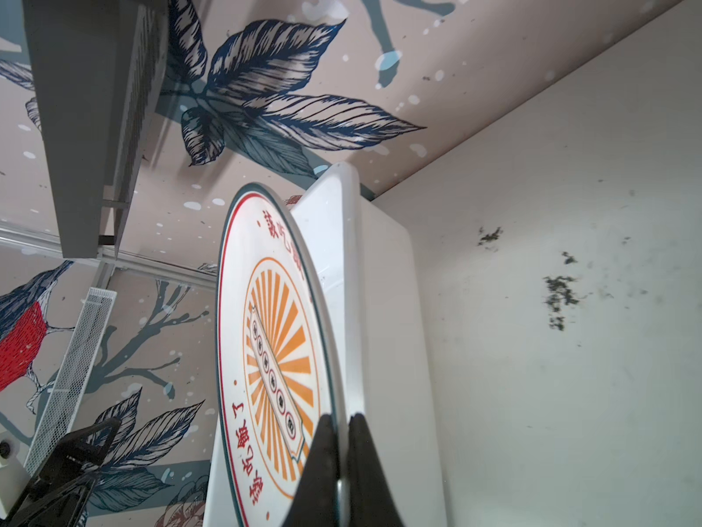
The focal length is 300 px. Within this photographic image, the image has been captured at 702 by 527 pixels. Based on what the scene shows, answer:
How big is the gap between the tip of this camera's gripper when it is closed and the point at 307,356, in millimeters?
46

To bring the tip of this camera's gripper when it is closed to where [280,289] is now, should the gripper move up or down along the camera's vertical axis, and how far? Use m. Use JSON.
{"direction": "up", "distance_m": 0.036}

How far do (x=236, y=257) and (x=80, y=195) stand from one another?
0.653 ft

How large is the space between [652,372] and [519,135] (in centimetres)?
24.5

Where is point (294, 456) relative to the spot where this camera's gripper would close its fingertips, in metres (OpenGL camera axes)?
(-0.025, -0.043, -0.057)

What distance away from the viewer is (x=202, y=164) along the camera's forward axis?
1.596 feet

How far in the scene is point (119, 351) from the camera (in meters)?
0.746

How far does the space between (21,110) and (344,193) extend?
475 mm

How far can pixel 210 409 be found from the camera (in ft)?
2.772

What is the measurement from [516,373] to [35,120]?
2.262 ft

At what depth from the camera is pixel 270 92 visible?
36.8 centimetres

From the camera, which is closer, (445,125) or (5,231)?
(445,125)

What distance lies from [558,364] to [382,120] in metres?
0.326

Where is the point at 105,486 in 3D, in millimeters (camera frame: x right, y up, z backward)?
(-564, -479, -669)

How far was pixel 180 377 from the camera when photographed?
81.8 cm

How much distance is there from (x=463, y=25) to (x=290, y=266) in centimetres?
30.2

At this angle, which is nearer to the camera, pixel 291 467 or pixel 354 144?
pixel 291 467

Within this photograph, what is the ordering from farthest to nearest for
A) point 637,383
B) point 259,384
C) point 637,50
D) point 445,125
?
point 445,125
point 637,50
point 637,383
point 259,384

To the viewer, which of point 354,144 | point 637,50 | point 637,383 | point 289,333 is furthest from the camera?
point 354,144

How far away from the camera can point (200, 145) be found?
0.449m

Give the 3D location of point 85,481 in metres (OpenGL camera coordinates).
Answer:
(-0.346, -0.265, -0.378)

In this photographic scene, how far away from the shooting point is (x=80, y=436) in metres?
0.428

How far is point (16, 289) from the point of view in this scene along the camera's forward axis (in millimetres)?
650

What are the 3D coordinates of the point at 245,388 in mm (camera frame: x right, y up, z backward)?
(-71, -79, -199)

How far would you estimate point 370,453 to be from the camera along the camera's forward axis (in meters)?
0.076

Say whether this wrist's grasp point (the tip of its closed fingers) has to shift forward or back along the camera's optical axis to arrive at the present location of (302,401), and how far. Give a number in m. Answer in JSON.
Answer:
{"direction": "forward", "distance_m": 0.047}
